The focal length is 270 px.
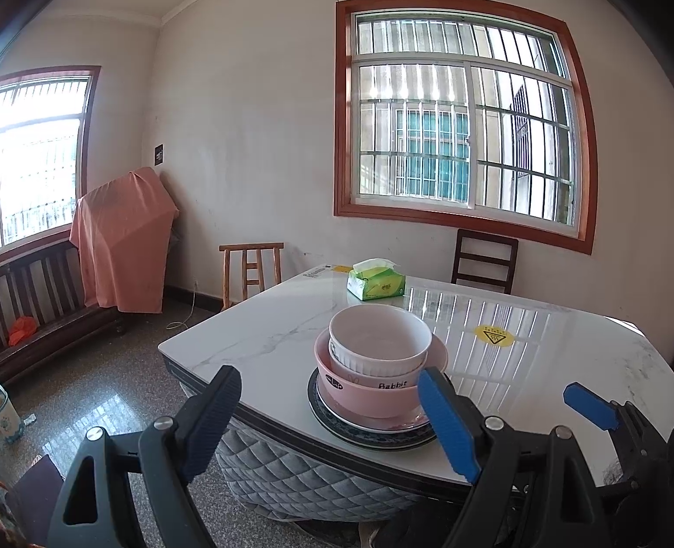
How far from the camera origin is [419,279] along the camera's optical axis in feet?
2.811

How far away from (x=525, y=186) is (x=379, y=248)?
3.178 ft

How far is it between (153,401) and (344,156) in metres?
1.690

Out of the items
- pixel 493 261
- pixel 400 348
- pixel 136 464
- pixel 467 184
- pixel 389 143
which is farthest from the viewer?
pixel 389 143

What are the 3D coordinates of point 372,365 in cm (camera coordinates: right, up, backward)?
(3.3, -8.4, -23.5)

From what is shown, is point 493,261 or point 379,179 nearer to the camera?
point 493,261

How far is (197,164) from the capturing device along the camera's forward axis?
181.8cm

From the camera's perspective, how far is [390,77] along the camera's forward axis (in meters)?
1.310

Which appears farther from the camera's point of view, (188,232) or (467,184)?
(188,232)

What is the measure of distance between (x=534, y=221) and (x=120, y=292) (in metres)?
2.754

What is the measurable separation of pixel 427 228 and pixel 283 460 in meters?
1.226

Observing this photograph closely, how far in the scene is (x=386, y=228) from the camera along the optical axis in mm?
1406

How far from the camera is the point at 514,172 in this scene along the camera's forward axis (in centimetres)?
121.1

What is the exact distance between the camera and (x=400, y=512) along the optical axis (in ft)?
1.207

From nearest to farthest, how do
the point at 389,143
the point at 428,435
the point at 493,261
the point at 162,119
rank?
the point at 428,435 → the point at 493,261 → the point at 389,143 → the point at 162,119

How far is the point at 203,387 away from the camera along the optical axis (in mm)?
363

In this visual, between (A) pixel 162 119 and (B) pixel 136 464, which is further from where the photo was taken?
(A) pixel 162 119

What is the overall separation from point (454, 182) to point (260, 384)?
4.764ft

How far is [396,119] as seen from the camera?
1390 mm

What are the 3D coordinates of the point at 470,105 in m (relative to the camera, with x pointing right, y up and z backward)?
(0.760, 0.969, -1.157)

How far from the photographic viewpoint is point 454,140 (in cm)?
129.3

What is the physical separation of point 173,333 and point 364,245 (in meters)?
1.522

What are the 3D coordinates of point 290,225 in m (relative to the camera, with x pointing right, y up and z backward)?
(-0.287, 0.301, -1.629)
